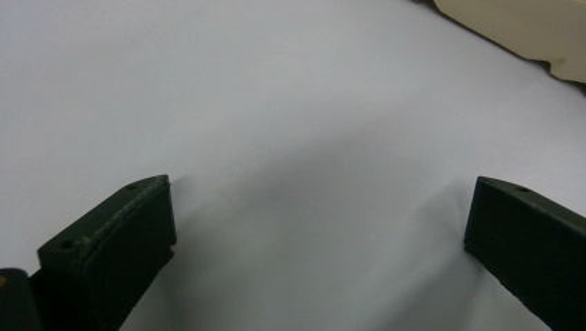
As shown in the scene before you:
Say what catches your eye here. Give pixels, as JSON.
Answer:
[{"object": "clog", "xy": [525, 26]}]

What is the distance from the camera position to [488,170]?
136 millimetres

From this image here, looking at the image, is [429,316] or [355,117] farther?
[355,117]

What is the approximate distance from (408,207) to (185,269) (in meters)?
0.095

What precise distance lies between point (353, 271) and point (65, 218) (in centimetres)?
11.9

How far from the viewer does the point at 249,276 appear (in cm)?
11.6

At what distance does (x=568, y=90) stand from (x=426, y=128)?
8.7cm

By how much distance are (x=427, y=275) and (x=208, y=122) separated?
0.383 ft

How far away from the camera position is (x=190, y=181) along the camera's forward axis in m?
0.132

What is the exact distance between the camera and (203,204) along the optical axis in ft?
0.418

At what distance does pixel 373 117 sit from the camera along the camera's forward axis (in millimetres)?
146

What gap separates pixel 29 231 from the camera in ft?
0.395

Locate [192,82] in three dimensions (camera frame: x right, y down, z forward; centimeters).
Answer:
(-5.1, -4.3, 15.3)

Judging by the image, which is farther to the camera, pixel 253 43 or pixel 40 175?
pixel 253 43

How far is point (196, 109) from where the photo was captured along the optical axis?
0.480 feet

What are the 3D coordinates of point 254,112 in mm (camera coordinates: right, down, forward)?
(-19, -26, 147)

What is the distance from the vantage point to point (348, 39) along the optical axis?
0.167 m

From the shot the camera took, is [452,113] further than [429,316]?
Yes
